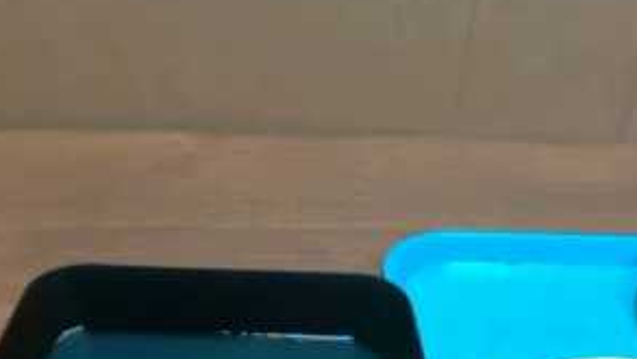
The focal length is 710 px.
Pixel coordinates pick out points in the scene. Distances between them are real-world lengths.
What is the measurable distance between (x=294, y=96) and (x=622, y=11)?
270mm

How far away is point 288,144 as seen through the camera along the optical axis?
606mm

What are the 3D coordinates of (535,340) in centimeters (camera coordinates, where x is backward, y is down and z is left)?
(-38.4, 8.6, -11.3)

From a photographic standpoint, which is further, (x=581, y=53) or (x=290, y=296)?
(x=581, y=53)

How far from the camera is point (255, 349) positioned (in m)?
0.358

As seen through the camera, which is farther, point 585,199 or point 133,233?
point 585,199

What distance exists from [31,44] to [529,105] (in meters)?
0.429

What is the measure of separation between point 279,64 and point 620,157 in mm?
293

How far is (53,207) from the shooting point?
19.13 inches

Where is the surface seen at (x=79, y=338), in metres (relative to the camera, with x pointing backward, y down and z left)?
(-0.352, 0.083, 0.125)

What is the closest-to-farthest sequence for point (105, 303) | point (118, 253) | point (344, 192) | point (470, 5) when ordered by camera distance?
point (105, 303) < point (118, 253) < point (344, 192) < point (470, 5)

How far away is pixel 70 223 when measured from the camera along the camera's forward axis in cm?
46.9

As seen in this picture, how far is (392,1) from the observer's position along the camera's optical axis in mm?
588

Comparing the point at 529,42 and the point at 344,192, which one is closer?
the point at 344,192

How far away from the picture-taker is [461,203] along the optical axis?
528 millimetres

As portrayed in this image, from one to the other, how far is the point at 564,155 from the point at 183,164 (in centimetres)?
31.5

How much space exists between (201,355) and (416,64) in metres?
0.350

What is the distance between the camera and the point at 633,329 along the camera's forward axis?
0.398 meters

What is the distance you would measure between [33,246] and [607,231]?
38.3 cm

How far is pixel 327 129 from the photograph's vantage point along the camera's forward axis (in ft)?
2.079

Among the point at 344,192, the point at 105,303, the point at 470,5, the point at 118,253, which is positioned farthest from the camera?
the point at 470,5

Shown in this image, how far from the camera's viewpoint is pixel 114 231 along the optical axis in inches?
18.13

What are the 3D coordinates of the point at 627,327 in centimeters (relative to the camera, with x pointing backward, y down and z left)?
(-39.9, 8.1, -16.6)
